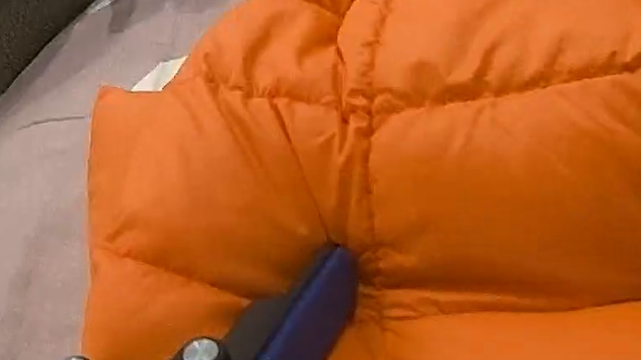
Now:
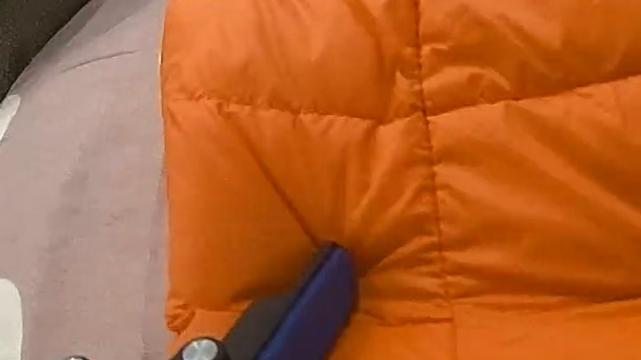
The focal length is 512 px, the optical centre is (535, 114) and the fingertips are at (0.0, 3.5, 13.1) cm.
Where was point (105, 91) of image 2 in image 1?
[52, 165]
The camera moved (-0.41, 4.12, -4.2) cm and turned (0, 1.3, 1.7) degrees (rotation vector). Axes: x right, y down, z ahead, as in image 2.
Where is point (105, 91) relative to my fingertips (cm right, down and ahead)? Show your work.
In image 1: (52, 165)
Lens distortion: too large to triangulate
Depth ≈ 19.0 cm
Right of the camera ≈ -21.8 cm
Down from the camera ≈ -1.2 cm
Offset = (right, down, depth) - fingertips = (-21.8, -1.2, 19.0) - (0.0, 3.5, 13.1) = (-21.8, -4.7, 5.9) cm
Would the fingertips close on that exact spot? no
